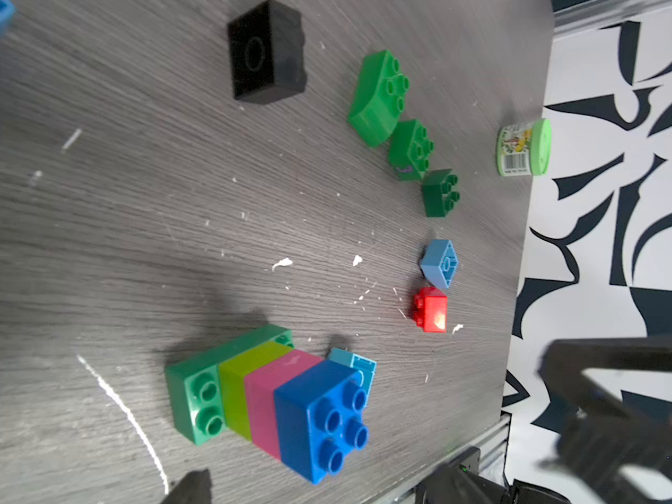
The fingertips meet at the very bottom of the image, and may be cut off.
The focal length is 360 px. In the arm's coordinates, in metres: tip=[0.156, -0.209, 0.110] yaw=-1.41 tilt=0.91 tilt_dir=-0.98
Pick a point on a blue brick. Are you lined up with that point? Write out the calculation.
Blue brick: at (320, 402)
Going straight down, the gripper lands at: (151, 391)
Gap right in the image ≈ 0.030 m
Gap up in the image ≈ 0.007 m (measured in the arm's xy plane; from this camera angle, the point appears below the landing spot)
Image right, in the arm's axes = (cos(yaw), sin(yaw)) = (cos(-1.41), sin(-1.41)) = (0.160, -0.987)
Image up, in the arm's axes = (-sin(yaw), cos(yaw)) = (0.987, 0.160)
Move = gap right * image right + gap up * image up = 0.030 * (0.160, -0.987) + 0.007 * (0.987, 0.160) = (0.012, -0.028) m
New position = tip + move = (0.156, -0.209) + (0.012, -0.028) = (0.168, -0.237) m
Length of the move = sqrt(0.012^2 + (-0.028)^2) = 0.030 m
Lined up (within 0.02 m)? 0.030 >= 0.02, so no
